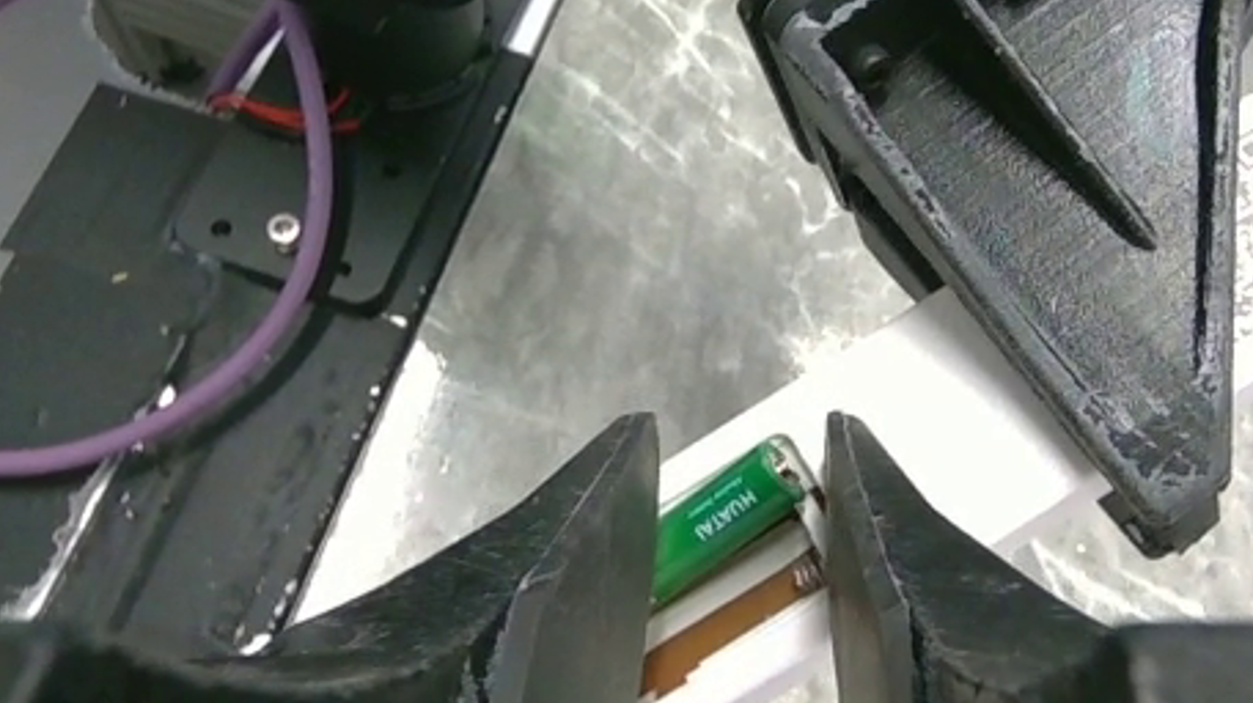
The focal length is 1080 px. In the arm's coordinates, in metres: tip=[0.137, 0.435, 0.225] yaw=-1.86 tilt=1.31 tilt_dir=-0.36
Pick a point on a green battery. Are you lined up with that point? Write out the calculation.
Green battery: at (759, 492)
Where the gripper would land if lowered vertically: (730, 454)
Error right in the image ≈ 0.004 m
Error up in the image ≈ -0.005 m
Image right, in the arm's axes = (cos(yaw), sin(yaw)) = (cos(-1.86), sin(-1.86)) = (-0.285, -0.958)
Image up, in the arm's axes = (-sin(yaw), cos(yaw)) = (0.958, -0.285)
Move = error right * image right + error up * image up = 0.004 * (-0.285, -0.958) + (-0.005) * (0.958, -0.285) = (-0.006, -0.002) m
Target = tip + move = (0.137, 0.435) + (-0.006, -0.002) = (0.131, 0.433) m
Distance to move = sqrt((-0.006)^2 + (-0.002)^2) = 0.006 m
Lined up (within 0.02 m)? 0.006 < 0.02, so yes
